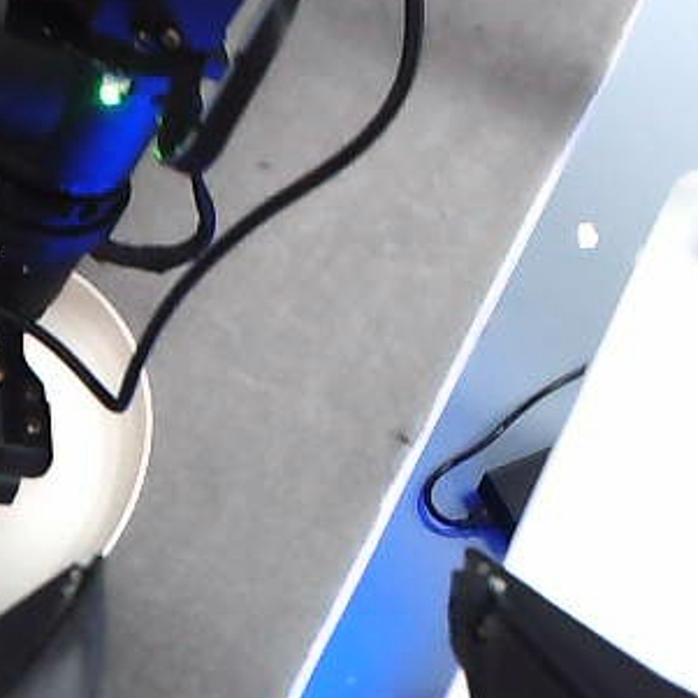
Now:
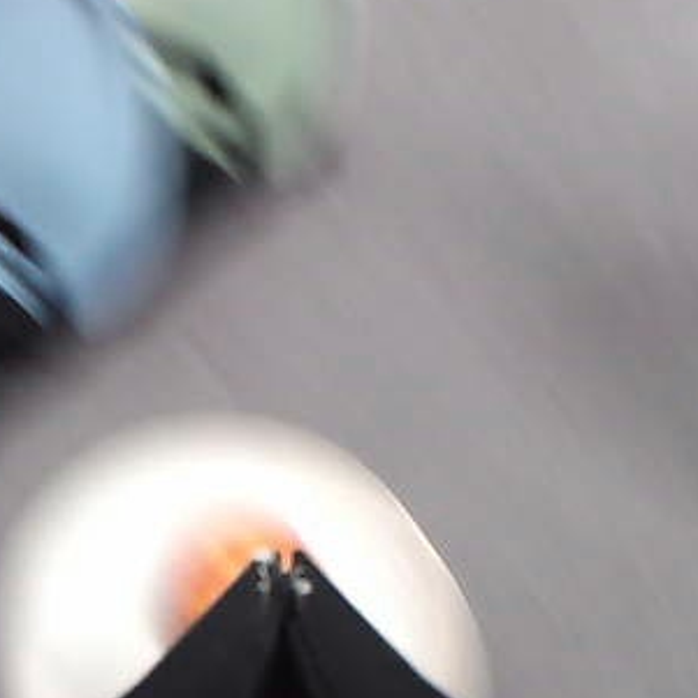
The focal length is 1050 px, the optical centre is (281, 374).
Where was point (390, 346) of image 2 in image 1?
hidden
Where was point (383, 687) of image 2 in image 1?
on the gripper
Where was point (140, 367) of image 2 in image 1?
out of view
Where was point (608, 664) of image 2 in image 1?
[304, 390]
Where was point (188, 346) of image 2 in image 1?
out of view
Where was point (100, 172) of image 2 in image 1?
out of view
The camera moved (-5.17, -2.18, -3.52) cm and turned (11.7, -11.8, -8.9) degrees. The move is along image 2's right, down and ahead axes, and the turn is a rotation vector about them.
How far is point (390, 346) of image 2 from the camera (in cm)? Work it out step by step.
In image 1: hidden, so can't triangulate
Estimated depth ~ 60.2 cm
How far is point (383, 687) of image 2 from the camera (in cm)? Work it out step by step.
In image 1: it moves with the camera, so can't triangulate
Estimated depth ~ 9.5 cm
